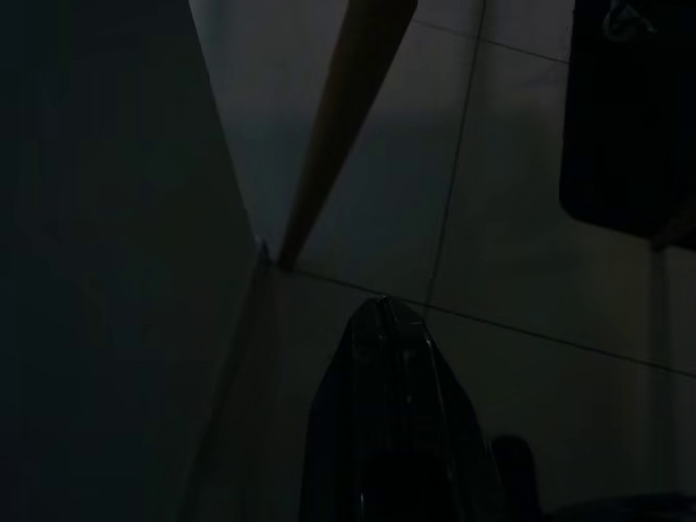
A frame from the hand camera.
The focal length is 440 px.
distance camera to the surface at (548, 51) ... 39.0 inches
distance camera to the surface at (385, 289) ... 30.7 inches
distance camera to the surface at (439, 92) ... 36.6 inches
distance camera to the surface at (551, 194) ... 34.6 inches
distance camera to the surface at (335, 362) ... 3.5 inches
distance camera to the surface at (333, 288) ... 30.2 inches
